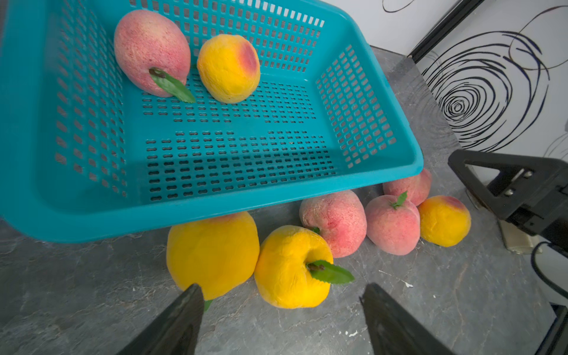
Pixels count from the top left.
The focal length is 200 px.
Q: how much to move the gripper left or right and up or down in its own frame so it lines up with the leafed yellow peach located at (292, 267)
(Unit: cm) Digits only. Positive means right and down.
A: [0.9, 5.3]
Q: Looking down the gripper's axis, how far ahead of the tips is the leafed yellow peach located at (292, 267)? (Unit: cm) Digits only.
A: 5.9
